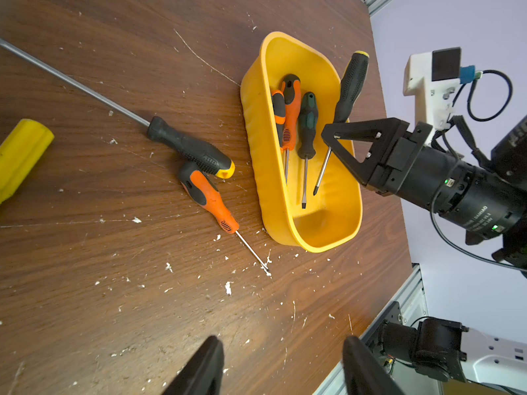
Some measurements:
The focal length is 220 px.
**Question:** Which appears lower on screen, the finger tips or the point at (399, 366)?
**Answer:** The point at (399, 366) is lower in the image.

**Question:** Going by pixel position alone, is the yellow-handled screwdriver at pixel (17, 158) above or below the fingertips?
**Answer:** In the picture, the yellow-handled screwdriver at pixel (17, 158) is above the fingertips.

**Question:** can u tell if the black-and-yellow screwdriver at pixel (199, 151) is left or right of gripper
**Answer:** Left for the black-and-yellow screwdriver at pixel (199, 151).

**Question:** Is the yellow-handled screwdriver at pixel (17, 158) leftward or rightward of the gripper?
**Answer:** Left, that's it.

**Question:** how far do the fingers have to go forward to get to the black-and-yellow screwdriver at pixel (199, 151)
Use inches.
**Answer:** About 6.5 in, forward only.

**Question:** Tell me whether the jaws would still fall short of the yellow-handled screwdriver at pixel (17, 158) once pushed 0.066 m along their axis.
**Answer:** yep

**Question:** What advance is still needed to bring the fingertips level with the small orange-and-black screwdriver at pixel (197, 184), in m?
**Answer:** Approximately 0.146 m.

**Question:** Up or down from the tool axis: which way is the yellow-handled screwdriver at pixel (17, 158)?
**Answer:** To aim directly at the yellow-handled screwdriver at pixel (17, 158), the end effector must shift, in its own frame, up.

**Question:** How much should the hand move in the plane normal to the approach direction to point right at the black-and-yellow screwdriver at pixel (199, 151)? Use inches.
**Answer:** Move 3.2 in to the left and 1.5 in up.

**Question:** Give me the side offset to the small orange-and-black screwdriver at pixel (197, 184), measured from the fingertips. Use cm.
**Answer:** It's 8.2 cm to the left.

